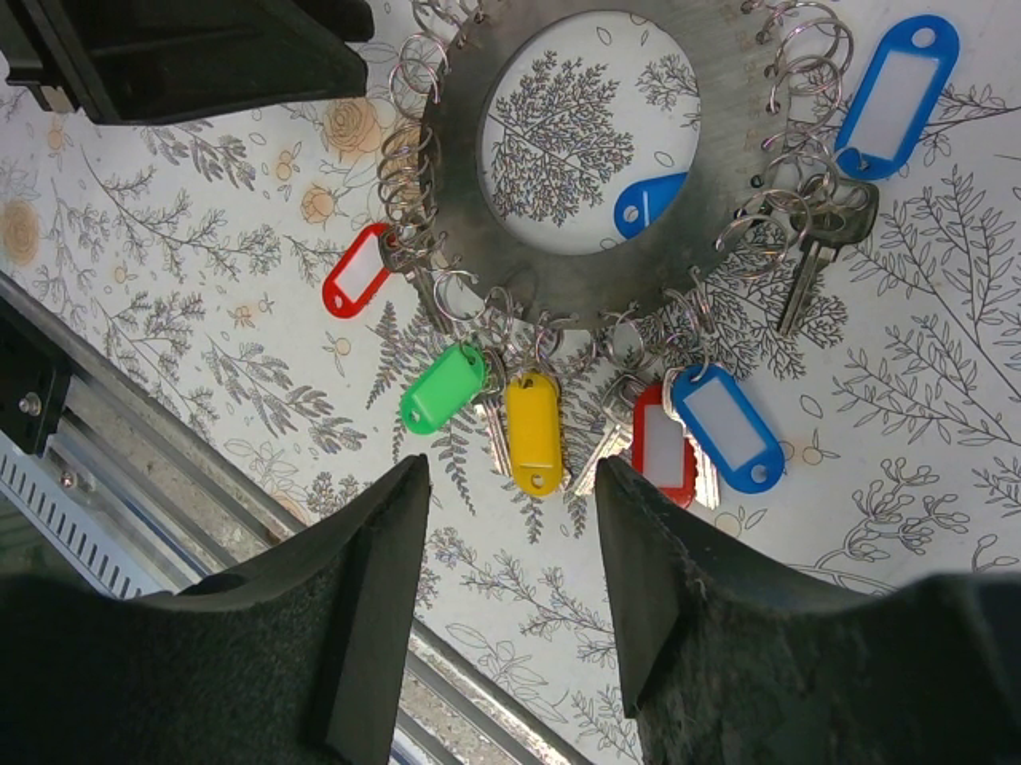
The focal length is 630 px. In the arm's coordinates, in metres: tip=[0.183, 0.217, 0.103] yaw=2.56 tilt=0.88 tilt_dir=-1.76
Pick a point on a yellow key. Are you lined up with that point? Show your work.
Yellow key: pixel (533, 407)
Going straight down, the gripper lands at: (623, 420)
Gap right in the picture: about -0.034 m
Gap up in the picture: about 0.004 m
Picture right, in the arm's axes = (cos(yaw), sin(yaw)) = (cos(2.56), sin(2.56)) = (-0.836, 0.549)
Picture up, in the arm's axes = (-sin(yaw), cos(yaw)) = (-0.549, -0.836)
Move = gap right * picture right + gap up * picture up = -0.034 * (-0.836, 0.549) + 0.004 * (-0.549, -0.836) = (0.026, -0.022) m
New position = tip + move = (0.183, 0.217) + (0.026, -0.022) = (0.209, 0.195) m
Distance to move = sqrt(0.026^2 + (-0.022)^2) = 0.034 m
Lined up (within 0.02 m)? 0.034 >= 0.02, so no
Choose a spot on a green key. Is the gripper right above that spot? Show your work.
Green key: pixel (455, 378)
Going straight down, the gripper lands at: (623, 420)
Gap right in the picture: about -0.069 m
Gap up in the picture: about 0.014 m
Picture right, in the arm's axes = (cos(yaw), sin(yaw)) = (cos(2.56), sin(2.56)) = (-0.836, 0.549)
Picture up, in the arm's axes = (-sin(yaw), cos(yaw)) = (-0.549, -0.836)
Move = gap right * picture right + gap up * picture up = -0.069 * (-0.836, 0.549) + 0.014 * (-0.549, -0.836) = (0.050, -0.050) m
New position = tip + move = (0.183, 0.217) + (0.050, -0.050) = (0.233, 0.167) m
Distance to move = sqrt(0.050^2 + (-0.050)^2) = 0.071 m
Lined up (within 0.02 m)? 0.071 >= 0.02, so no
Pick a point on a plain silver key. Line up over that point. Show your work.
Plain silver key: pixel (838, 227)
Going straight down, the gripper lands at: (623, 420)
Gap right in the picture: about 0.071 m
Gap up in the picture: about 0.066 m
Picture right, in the arm's axes = (cos(yaw), sin(yaw)) = (cos(2.56), sin(2.56)) = (-0.836, 0.549)
Picture up, in the arm's axes = (-sin(yaw), cos(yaw)) = (-0.549, -0.836)
Move = gap right * picture right + gap up * picture up = 0.071 * (-0.836, 0.549) + 0.066 * (-0.549, -0.836) = (-0.096, -0.016) m
New position = tip + move = (0.183, 0.217) + (-0.096, -0.016) = (0.087, 0.201) m
Distance to move = sqrt((-0.096)^2 + (-0.016)^2) = 0.097 m
Lined up before the move (within 0.02 m)? 0.097 >= 0.02, so no
